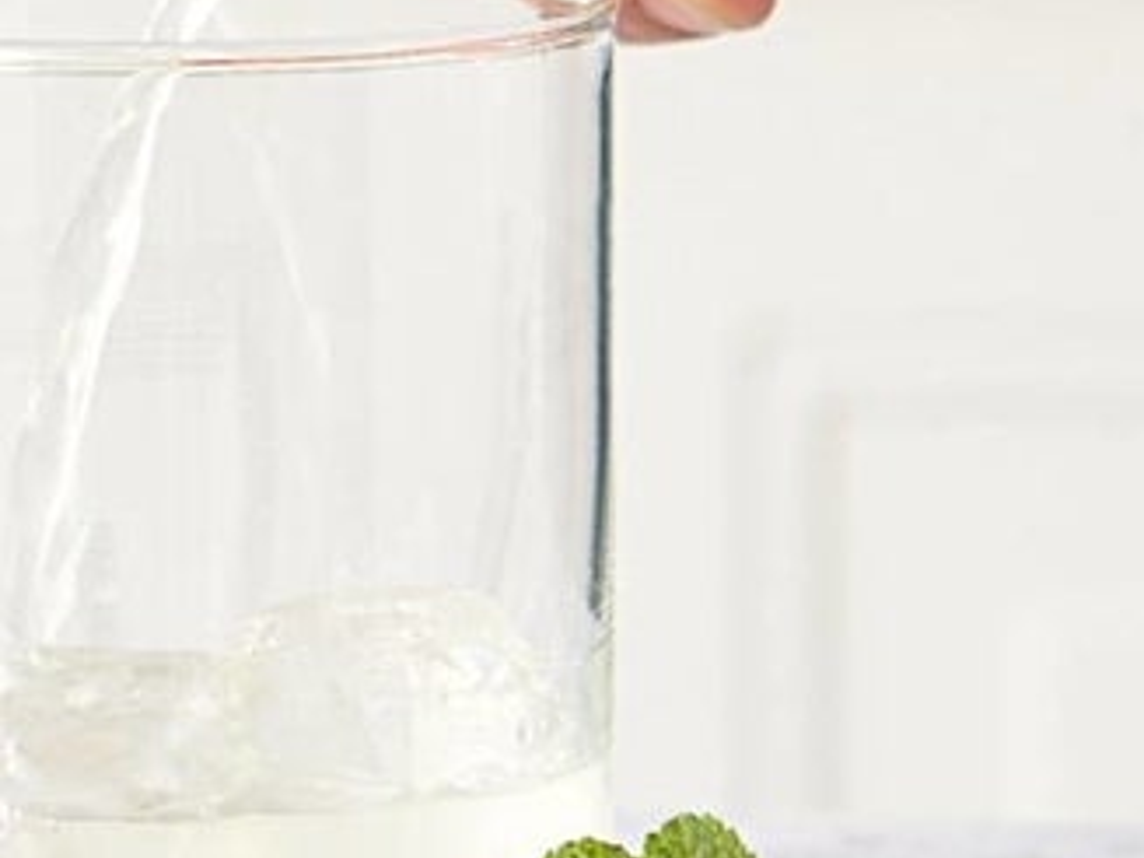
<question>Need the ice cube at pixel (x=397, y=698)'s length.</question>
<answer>3.2 cm</answer>
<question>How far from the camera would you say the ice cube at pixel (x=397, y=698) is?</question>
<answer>71.4 cm</answer>
